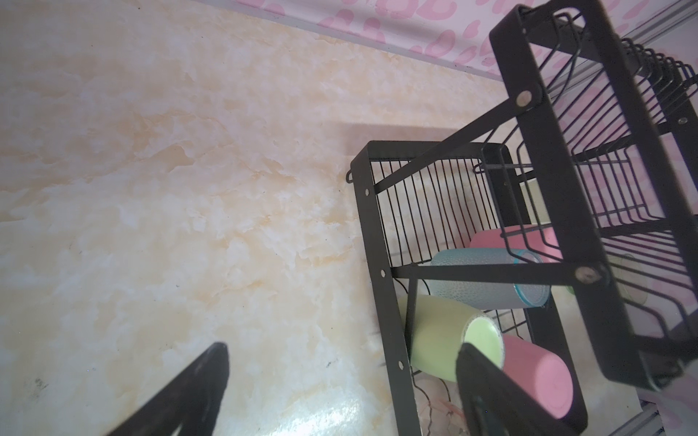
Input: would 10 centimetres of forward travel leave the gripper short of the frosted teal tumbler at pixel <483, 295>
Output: Yep
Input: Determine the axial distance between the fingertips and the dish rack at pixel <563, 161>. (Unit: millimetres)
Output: Roughly 67 millimetres ahead of the tips.
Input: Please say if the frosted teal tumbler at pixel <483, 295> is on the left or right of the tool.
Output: That's right.
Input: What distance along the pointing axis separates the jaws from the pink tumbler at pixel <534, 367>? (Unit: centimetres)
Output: The pink tumbler at pixel <534, 367>: 10.0 centimetres.
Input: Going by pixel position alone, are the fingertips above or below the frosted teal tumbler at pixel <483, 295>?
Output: In the picture, the fingertips are below the frosted teal tumbler at pixel <483, 295>.
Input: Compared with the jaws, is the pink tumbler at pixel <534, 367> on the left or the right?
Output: For the pink tumbler at pixel <534, 367>, it's right.
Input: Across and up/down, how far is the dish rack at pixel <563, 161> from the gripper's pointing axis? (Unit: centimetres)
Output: To line the gripper up with the dish rack at pixel <563, 161> in its own frame, it should move 12.2 centimetres to the right and 5.5 centimetres up.
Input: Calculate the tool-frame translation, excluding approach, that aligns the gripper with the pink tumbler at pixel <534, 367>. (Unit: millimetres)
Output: To center the pink tumbler at pixel <534, 367> on the tool axis, the gripper moves 208 millimetres to the right and 159 millimetres down.
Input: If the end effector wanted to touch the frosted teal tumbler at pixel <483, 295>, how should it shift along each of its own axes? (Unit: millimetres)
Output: Move the gripper 170 millimetres to the right, 114 millimetres down and 151 millimetres forward.
